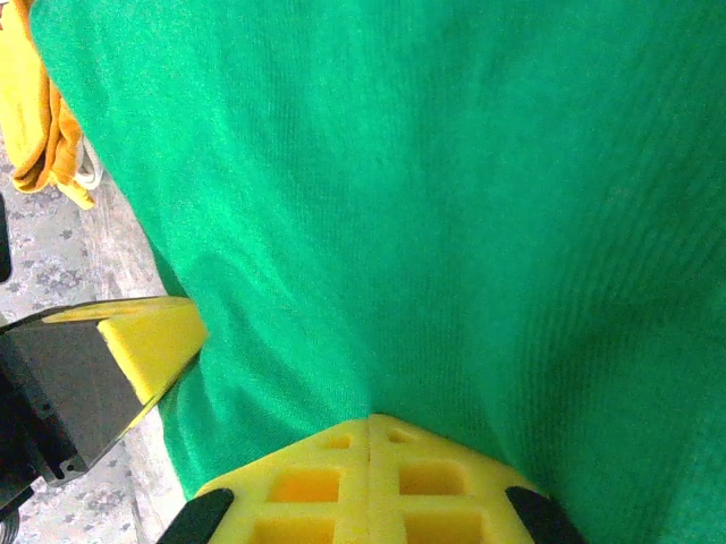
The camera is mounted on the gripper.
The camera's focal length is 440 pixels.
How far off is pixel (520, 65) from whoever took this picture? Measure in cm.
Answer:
approx. 6.6 centimetres
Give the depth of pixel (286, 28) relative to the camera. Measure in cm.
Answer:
approx. 9.3 centimetres
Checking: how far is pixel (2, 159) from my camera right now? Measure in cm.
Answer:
approx. 51.5 centimetres
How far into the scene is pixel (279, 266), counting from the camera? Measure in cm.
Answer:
approx. 11.2 centimetres
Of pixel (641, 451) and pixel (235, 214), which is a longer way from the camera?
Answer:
pixel (235, 214)
